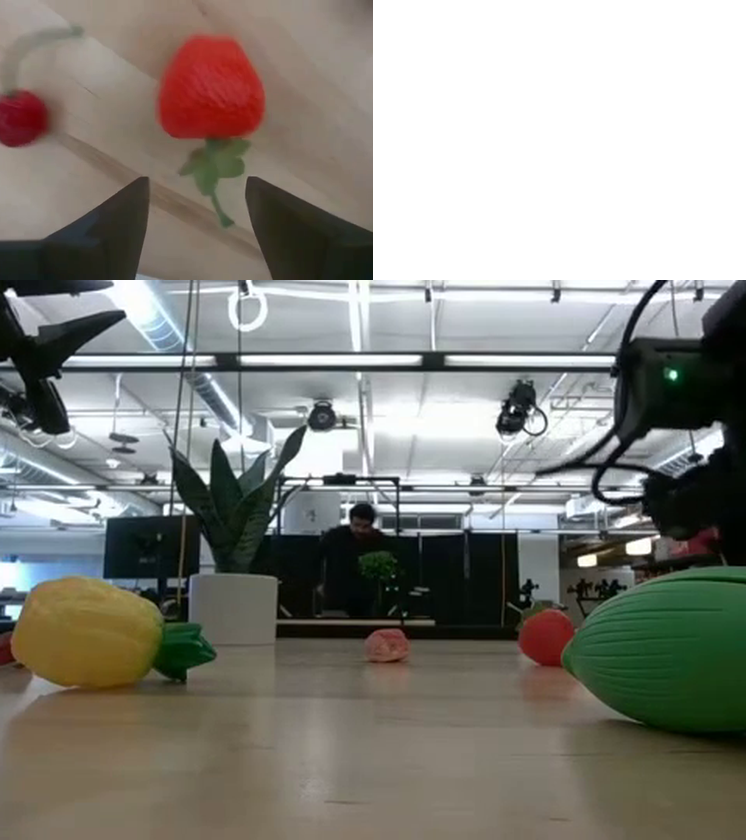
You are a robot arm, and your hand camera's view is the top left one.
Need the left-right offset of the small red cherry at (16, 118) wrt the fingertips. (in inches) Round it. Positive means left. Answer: +3
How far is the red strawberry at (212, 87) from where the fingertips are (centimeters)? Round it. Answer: 4
